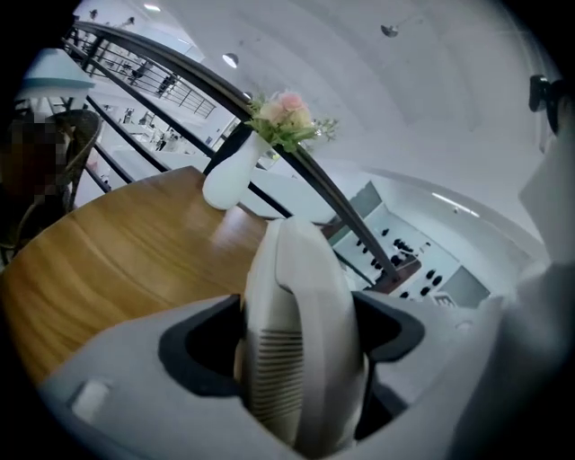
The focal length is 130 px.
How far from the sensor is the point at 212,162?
46.7 centimetres

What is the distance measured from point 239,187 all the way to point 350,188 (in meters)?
3.587

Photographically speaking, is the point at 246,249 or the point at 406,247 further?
the point at 406,247

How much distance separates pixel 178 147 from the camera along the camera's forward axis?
3389 mm

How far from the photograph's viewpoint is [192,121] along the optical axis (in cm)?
330.2

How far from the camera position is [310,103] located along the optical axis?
3.253m

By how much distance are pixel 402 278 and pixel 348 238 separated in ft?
10.993

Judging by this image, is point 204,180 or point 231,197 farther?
point 204,180

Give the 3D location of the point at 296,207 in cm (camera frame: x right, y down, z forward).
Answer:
(7.1, -35.0, 221.9)

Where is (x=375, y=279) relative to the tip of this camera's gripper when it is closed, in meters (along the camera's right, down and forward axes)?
(0.780, 0.424, 0.996)

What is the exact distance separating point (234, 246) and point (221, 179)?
164 millimetres

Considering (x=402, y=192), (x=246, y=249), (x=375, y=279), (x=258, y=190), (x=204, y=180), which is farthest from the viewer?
(x=402, y=192)

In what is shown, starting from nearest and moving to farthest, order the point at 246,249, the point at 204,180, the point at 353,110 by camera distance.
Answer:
1. the point at 246,249
2. the point at 204,180
3. the point at 353,110

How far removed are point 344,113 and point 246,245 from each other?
14.077 feet

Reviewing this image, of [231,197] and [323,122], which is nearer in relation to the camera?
[323,122]

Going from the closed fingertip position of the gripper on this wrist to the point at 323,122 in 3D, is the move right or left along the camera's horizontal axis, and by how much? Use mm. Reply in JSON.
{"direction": "right", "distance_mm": 55}

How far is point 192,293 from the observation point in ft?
0.492

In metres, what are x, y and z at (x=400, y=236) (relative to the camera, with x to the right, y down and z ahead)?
(2.962, 0.211, 3.121)

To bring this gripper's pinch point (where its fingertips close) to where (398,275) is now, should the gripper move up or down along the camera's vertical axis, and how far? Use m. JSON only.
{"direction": "down", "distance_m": 0.397}

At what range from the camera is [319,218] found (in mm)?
2478

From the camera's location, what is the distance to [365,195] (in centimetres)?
344.6

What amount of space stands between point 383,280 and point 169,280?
4.756 feet

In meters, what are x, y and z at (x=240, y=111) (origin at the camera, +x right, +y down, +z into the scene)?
(-0.180, -0.411, 0.369)

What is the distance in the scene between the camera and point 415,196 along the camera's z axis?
9.009ft

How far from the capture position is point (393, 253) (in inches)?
118.64

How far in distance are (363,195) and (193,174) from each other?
3.923 meters

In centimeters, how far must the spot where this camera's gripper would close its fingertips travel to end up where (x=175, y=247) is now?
20.2
